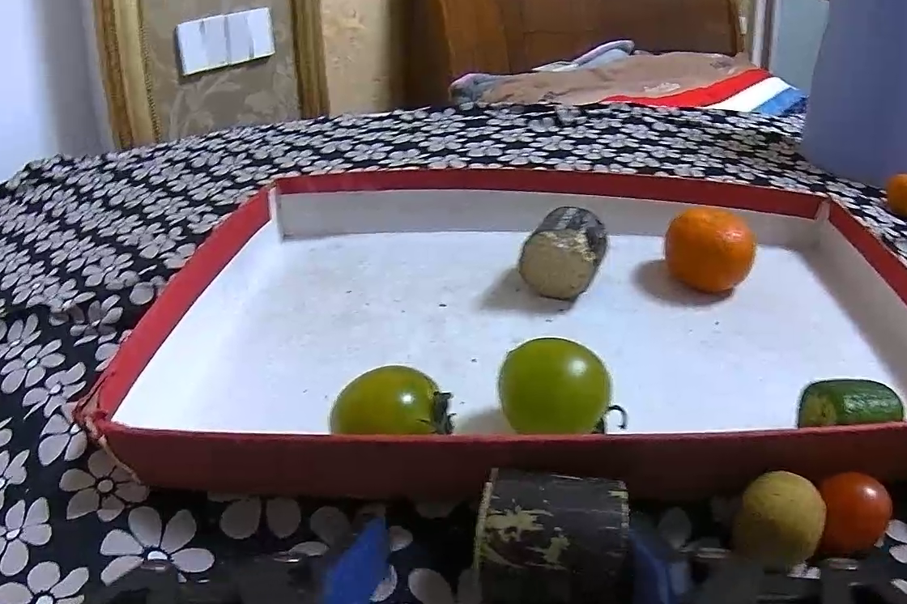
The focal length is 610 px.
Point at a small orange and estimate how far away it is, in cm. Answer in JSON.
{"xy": [709, 246], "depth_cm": 25.7}
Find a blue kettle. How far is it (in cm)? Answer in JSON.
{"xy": [880, 96], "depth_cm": 42.7}
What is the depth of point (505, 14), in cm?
120.3
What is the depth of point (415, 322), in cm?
25.2
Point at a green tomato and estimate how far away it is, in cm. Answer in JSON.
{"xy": [552, 385], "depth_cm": 17.9}
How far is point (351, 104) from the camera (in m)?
1.118
